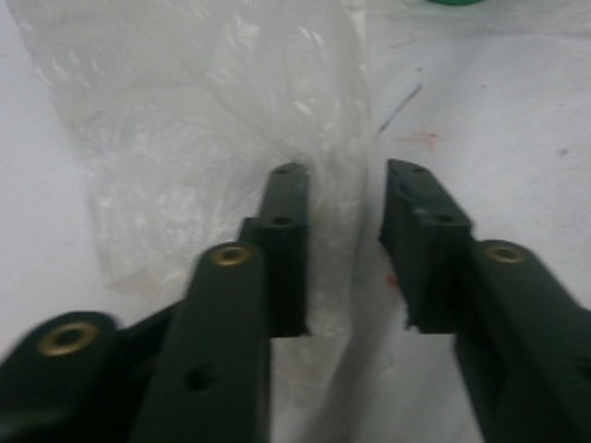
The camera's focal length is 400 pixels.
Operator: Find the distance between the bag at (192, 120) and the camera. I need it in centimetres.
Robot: 12.0 cm.
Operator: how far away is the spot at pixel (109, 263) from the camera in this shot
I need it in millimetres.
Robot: 116 mm.
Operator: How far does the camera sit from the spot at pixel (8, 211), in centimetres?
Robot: 12.8 cm.
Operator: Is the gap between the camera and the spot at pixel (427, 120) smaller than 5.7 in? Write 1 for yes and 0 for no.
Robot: 1
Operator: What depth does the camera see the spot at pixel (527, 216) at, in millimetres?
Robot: 101 mm.
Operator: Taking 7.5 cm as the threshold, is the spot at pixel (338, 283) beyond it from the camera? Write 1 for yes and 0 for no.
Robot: 1
